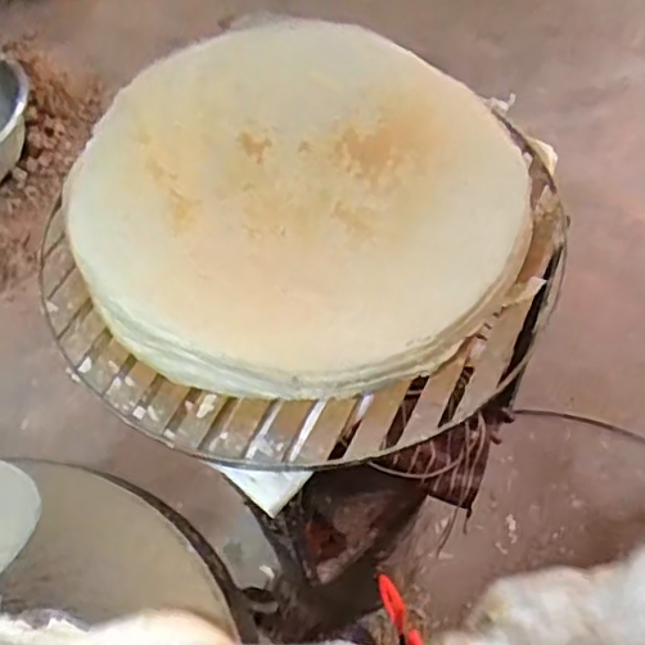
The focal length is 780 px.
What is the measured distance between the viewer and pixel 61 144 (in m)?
2.145

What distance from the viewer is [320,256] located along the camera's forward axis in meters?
0.658

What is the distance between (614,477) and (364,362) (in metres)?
0.982

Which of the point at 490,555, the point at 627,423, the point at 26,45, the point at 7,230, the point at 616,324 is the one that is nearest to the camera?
the point at 490,555

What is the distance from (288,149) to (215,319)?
0.200 metres

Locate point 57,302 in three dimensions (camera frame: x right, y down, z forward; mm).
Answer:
(-233, -17, 697)

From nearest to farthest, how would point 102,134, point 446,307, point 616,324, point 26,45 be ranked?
point 446,307, point 102,134, point 616,324, point 26,45

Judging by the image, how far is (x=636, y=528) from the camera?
4.390ft

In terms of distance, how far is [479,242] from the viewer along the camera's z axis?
25.82 inches

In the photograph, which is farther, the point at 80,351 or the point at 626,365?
the point at 626,365

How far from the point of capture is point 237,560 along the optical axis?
4.681 feet

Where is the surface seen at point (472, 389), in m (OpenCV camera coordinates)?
(0.120, 0.054, 0.616)

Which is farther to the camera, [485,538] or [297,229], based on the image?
[485,538]

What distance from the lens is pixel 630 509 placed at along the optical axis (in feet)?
4.630

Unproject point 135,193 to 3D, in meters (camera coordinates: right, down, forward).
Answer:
(-0.160, -0.110, 0.679)

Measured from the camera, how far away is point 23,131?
2181 mm

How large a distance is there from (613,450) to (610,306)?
0.410 metres

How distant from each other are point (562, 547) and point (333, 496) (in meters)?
0.578

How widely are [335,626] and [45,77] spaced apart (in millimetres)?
1829

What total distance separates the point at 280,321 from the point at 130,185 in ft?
0.622

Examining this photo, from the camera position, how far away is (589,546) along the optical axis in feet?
4.405

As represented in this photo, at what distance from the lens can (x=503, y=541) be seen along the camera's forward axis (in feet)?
4.551

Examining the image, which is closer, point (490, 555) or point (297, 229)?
point (297, 229)
